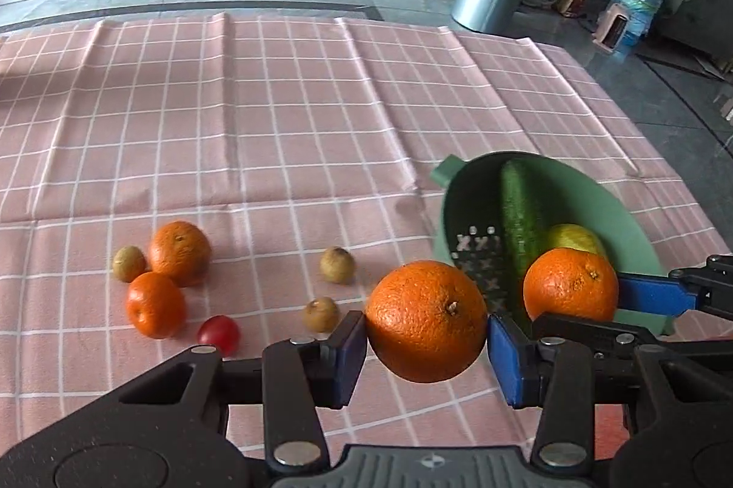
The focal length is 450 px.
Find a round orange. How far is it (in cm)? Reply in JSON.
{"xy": [424, 312], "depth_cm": 13.7}
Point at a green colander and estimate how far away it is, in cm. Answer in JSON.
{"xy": [568, 197], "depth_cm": 39.5}
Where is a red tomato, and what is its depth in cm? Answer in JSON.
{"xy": [222, 333], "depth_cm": 25.6}
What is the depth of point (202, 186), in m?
0.342
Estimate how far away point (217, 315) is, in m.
0.264
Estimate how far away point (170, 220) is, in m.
0.313
